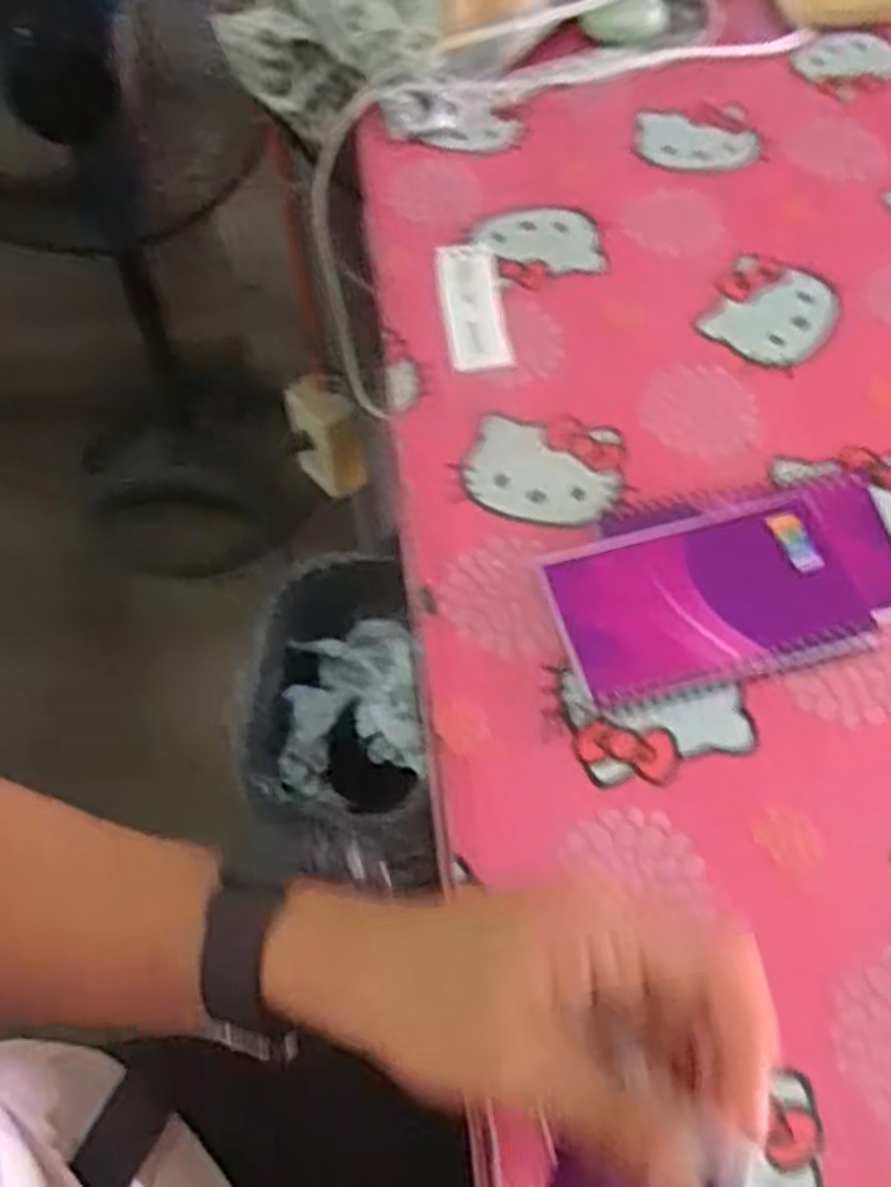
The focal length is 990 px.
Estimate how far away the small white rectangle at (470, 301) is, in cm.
57.2
